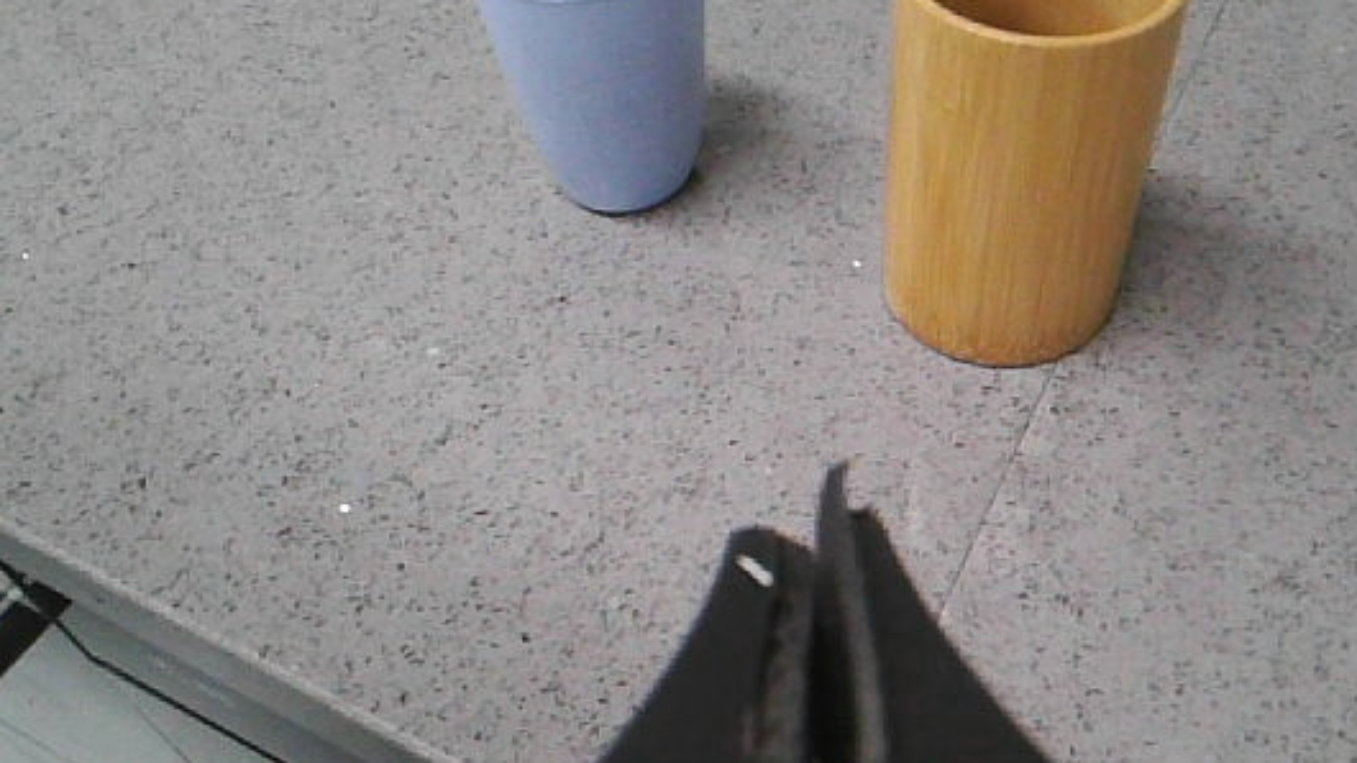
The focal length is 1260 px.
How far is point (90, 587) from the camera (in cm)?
38.1
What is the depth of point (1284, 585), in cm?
35.8
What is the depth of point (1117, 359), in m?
0.42
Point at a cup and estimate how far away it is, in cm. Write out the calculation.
Position in the image: (592, 37)
Edge pixels: (495, 42), (702, 37)
Span in the image = sqrt((702 - 495)^2 + (42 - 37)^2) = 207 px
Physical span: about 6.9 cm
Depth = focal length * physical span / span in the image = 1260 * 6.9 / 207 = 42.0 cm
